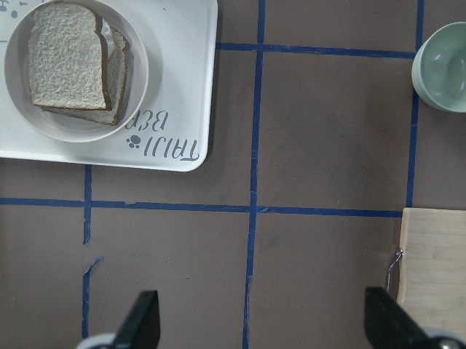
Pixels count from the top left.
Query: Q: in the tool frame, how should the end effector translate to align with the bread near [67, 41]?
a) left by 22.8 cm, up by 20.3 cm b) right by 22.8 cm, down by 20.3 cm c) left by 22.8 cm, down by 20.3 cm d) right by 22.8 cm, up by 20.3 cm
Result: a
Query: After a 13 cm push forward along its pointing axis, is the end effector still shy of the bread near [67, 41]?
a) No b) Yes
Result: b
